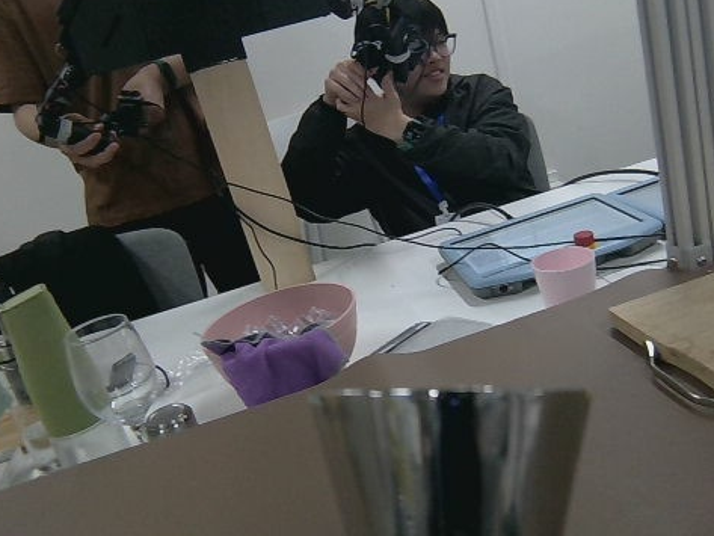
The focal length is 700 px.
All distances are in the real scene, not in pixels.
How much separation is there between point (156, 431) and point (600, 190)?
0.890 meters

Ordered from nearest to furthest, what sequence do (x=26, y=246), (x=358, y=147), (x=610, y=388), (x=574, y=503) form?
(x=574, y=503)
(x=610, y=388)
(x=26, y=246)
(x=358, y=147)

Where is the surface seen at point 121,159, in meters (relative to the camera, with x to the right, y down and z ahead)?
(-0.501, -0.232, 1.519)

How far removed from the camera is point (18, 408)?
2.757 feet

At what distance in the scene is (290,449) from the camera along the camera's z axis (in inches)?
22.48

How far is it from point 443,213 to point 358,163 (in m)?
0.222

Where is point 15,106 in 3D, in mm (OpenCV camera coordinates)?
(-700, -332, 1472)

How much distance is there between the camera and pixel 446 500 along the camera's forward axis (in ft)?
0.373

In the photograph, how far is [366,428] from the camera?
0.117 metres

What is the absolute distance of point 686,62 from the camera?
0.606 metres

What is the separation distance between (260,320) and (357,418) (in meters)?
0.834

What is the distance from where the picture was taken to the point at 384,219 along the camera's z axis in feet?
5.278

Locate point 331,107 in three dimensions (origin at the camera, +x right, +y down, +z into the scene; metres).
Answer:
(-0.049, -0.307, 1.348)

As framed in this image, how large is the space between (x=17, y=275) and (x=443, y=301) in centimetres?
82.0

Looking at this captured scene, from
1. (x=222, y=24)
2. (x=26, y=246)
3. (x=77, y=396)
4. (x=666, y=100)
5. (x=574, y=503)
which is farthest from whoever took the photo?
(x=26, y=246)

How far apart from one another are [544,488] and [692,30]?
1.979 ft

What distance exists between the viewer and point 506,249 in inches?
40.87

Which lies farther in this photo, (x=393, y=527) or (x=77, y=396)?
(x=77, y=396)

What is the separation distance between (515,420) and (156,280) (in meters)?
1.375

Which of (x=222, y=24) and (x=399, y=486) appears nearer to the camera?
(x=399, y=486)

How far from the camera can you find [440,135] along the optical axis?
4.392 ft

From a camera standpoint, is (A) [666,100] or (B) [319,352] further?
(B) [319,352]

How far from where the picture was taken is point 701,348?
0.514 metres
